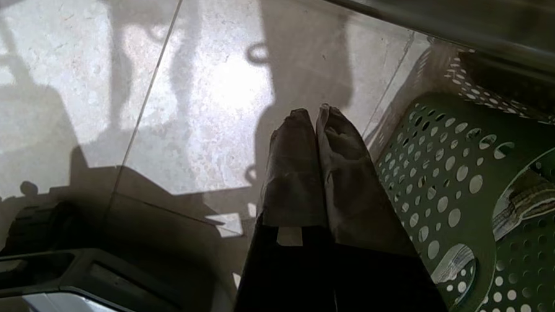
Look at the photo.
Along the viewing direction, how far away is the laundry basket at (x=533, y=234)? 618 mm from the camera.
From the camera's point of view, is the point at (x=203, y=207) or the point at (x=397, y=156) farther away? I think the point at (x=203, y=207).
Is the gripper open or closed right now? The gripper looks closed, with its two fingers side by side and almost touching.
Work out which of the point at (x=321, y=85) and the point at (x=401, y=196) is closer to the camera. The point at (x=401, y=196), by the look of it.
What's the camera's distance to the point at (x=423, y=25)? That's 264 mm.
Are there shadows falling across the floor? Yes, several dark shadows fall across the pale tiled floor.
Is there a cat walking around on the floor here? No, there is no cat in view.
